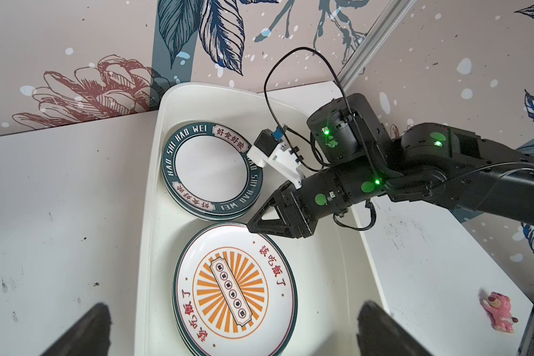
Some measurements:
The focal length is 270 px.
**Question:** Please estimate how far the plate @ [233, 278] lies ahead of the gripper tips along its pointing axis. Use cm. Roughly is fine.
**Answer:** 22 centimeters.

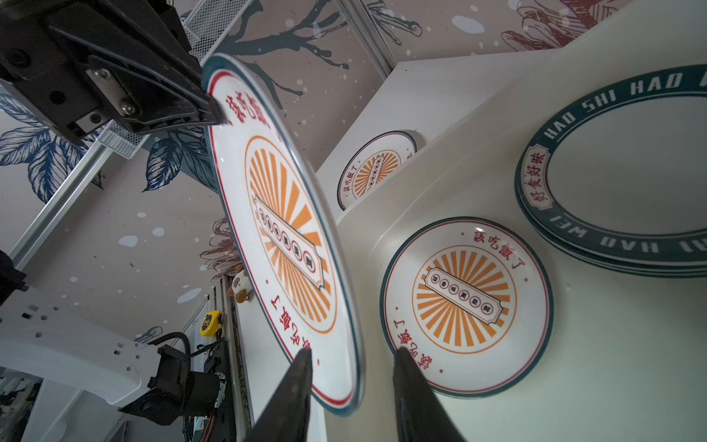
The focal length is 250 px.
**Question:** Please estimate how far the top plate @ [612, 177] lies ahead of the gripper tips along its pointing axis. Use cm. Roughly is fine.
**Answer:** 15 centimeters.

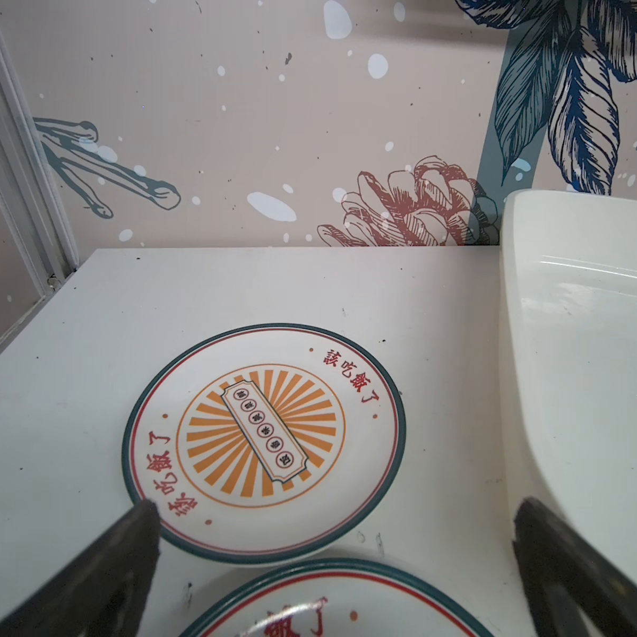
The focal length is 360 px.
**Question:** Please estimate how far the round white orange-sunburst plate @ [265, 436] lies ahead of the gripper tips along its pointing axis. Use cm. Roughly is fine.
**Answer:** 12 centimeters.

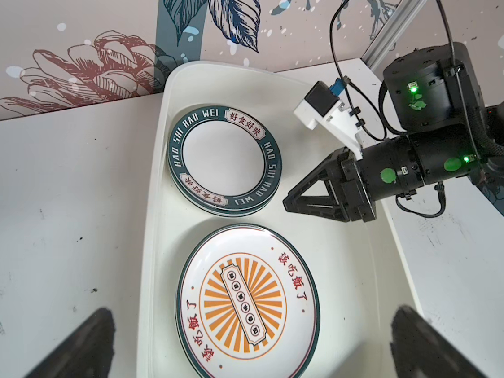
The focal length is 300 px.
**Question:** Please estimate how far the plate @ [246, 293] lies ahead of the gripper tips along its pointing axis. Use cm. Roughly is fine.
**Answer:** 21 centimeters.

